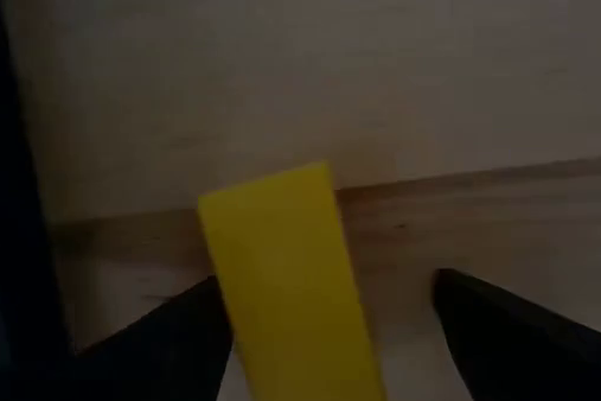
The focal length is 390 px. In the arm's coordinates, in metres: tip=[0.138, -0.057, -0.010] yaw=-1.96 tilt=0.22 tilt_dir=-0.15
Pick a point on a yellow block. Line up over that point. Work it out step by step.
Yellow block: pixel (274, 235)
Spot straight below the gripper: (340, 283)
Error right in the image ≈ -0.015 m
Error up in the image ≈ 0.019 m
Image right, in the arm's axes = (cos(yaw), sin(yaw)) = (cos(-1.96), sin(-1.96)) = (-0.379, -0.925)
Image up, in the arm's axes = (-sin(yaw), cos(yaw)) = (0.925, -0.379)
Move = error right × image right + error up × image up = -0.015 × (-0.379, -0.925) + 0.019 × (0.925, -0.379) = (0.023, 0.007) m
Target = tip + move = (0.138, -0.057) + (0.023, 0.007) = (0.161, -0.050) m
Distance to move = √(0.023² + 0.007²) = 0.024 m
Lined up to begin with (within 0.02 m)? 0.024 ≥ 0.02, so no
